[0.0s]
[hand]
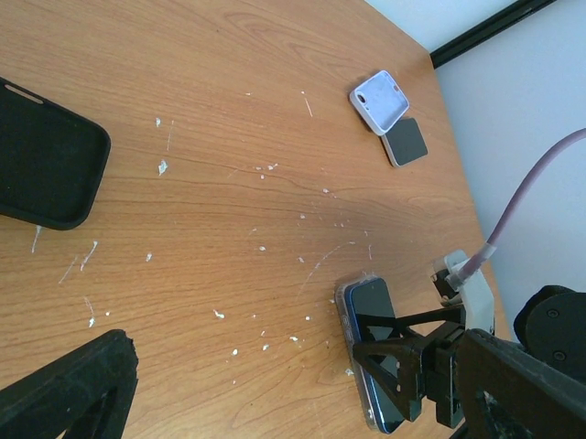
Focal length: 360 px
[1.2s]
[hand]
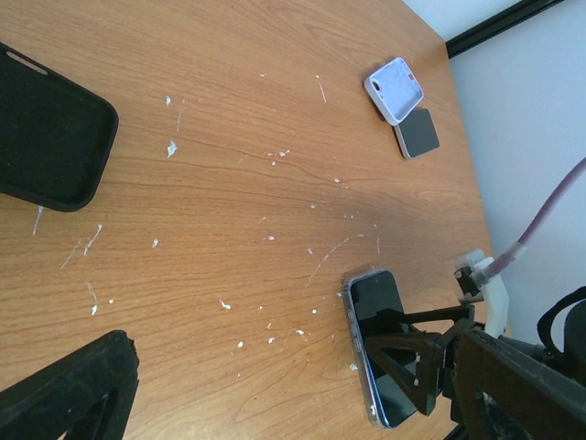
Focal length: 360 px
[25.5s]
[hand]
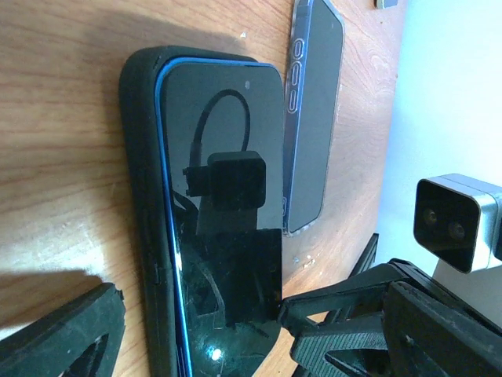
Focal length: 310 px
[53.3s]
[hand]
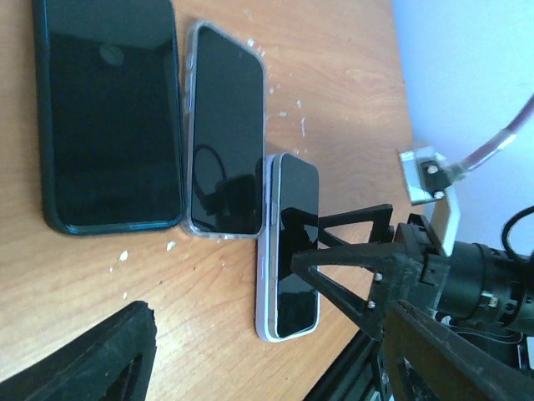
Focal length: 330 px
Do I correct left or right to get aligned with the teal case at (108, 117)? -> Confirmed: left.
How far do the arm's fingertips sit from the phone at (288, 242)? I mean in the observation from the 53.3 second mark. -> 6.8 inches.
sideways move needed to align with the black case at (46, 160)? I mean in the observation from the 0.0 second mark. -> Close to 5.9 inches left.
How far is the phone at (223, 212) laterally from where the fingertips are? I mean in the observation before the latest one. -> Close to 0.4 inches left.
